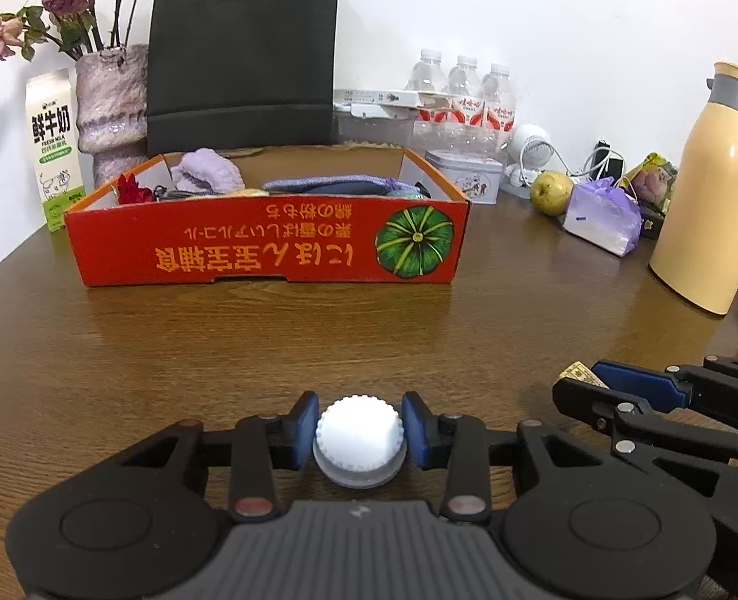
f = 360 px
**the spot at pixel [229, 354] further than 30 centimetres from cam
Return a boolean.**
false

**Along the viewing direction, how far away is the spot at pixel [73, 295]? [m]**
0.238 metres

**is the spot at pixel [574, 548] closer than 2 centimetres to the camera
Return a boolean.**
false

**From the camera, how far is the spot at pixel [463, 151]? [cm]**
52.3 centimetres

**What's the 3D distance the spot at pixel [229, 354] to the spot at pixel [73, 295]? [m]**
0.182 metres

